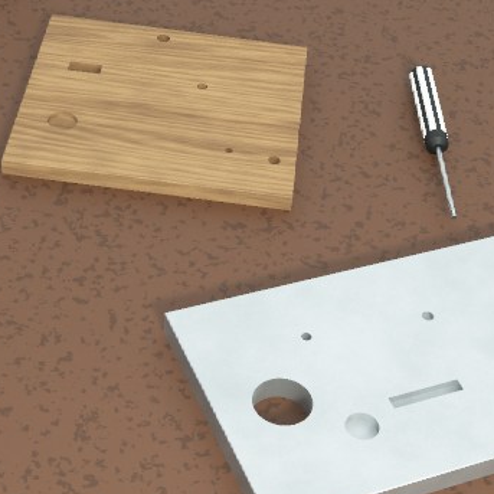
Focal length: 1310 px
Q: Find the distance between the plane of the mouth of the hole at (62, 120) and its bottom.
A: around 3 millimeters
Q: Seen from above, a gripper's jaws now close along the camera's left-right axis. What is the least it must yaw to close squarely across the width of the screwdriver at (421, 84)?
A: around 8°
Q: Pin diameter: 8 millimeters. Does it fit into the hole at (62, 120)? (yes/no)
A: yes
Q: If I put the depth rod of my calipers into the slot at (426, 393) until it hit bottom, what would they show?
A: around 4 millimeters
